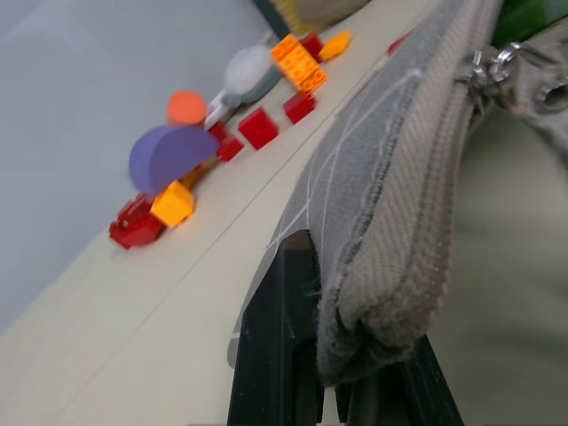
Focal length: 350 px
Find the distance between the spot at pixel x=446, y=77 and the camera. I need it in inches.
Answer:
2.4 inches
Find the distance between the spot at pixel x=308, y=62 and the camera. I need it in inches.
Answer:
14.9 inches
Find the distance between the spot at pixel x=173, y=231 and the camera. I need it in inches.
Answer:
14.7 inches
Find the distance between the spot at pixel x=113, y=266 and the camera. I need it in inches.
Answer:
16.8 inches
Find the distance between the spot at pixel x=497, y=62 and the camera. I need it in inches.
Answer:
2.4 inches
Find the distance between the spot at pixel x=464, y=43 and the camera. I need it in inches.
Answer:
2.5 inches
